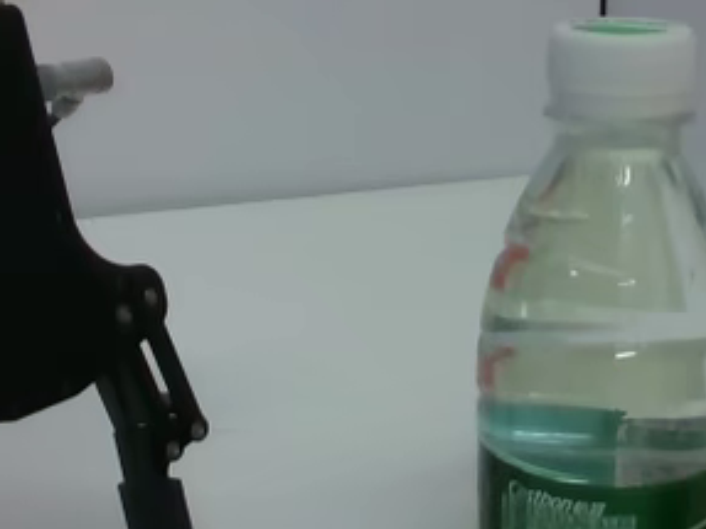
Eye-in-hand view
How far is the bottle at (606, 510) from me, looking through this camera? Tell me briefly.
32.4 cm or so.

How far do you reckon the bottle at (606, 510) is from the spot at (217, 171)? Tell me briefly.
Around 56.2 cm.

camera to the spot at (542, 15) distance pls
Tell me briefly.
Depth: 89.2 cm.

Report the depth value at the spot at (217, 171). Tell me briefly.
85.9 cm from the camera.

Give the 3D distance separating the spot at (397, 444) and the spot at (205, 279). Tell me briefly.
About 21.1 cm apart.

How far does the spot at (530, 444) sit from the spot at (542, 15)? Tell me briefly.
Straight line: 59.9 cm.

